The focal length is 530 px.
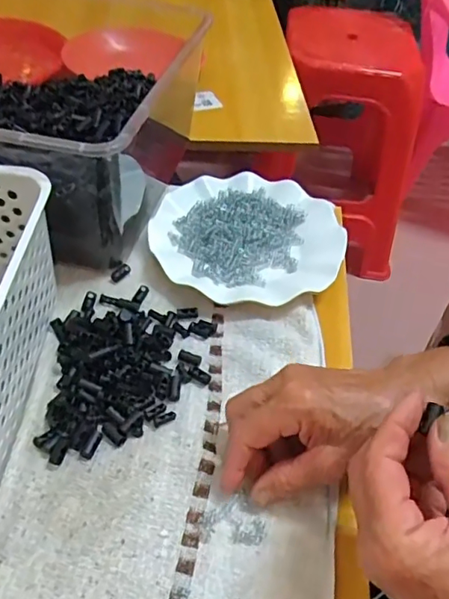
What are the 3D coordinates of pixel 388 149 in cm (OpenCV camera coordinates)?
(41.6, -38.2, 132.4)

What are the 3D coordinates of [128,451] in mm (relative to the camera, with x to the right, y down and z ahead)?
(-67, 107, 376)

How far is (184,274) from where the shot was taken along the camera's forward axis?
469 millimetres

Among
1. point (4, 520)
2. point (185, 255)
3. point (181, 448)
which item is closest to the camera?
point (4, 520)

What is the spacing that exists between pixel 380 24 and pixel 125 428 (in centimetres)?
98.7

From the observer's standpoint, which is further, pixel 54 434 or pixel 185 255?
pixel 185 255

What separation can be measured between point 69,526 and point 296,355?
207 mm

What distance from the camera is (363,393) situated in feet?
1.045

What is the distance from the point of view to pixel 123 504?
13.84 inches

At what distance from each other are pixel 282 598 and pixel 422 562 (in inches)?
4.69

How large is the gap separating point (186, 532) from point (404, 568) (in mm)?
154

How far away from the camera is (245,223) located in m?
0.518

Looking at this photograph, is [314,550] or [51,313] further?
[51,313]

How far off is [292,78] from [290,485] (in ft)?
2.183

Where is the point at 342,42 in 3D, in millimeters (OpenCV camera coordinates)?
(234, -510, 1035)

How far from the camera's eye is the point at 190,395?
407 millimetres

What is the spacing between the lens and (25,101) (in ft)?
2.036

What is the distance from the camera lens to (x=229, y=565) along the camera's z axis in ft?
1.061

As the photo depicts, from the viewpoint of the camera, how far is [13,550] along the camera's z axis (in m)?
0.330

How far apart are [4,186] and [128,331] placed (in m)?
0.142

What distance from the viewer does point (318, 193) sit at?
152.9 cm

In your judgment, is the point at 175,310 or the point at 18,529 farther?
the point at 175,310

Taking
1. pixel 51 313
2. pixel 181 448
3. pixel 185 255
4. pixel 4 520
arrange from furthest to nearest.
pixel 185 255 → pixel 51 313 → pixel 181 448 → pixel 4 520
